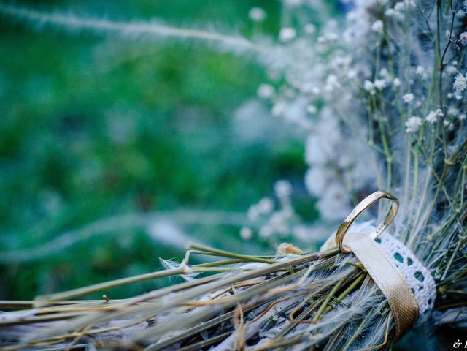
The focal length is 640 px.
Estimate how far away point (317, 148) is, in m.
0.242
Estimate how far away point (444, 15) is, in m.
0.193
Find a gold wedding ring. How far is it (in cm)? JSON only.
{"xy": [362, 209], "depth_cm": 17.6}
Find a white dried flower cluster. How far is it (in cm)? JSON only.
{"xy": [272, 214], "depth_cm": 29.6}
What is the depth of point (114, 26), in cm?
26.1
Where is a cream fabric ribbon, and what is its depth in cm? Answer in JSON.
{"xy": [383, 278], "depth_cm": 18.0}
